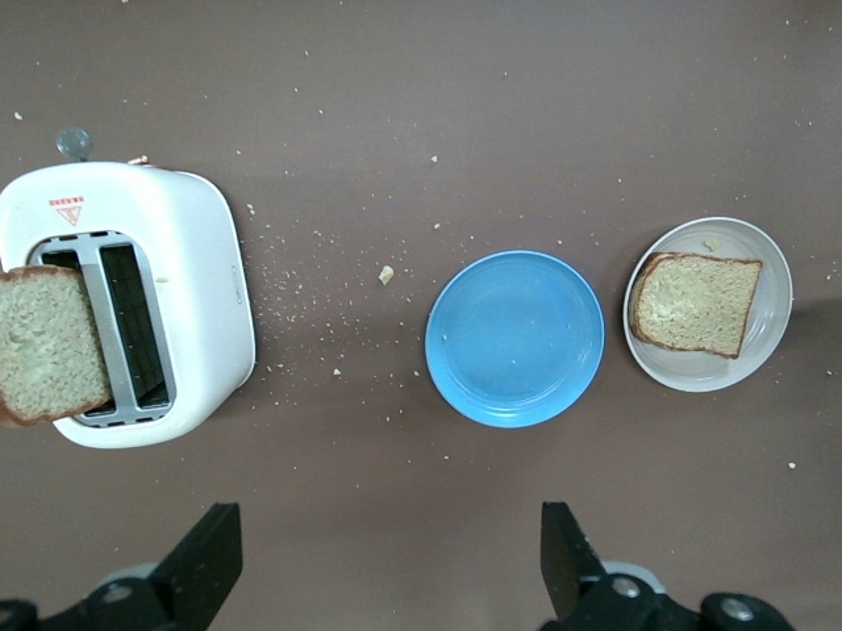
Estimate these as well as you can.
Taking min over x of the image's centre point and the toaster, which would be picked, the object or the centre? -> The object
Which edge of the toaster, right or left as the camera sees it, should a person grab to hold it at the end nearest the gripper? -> Right
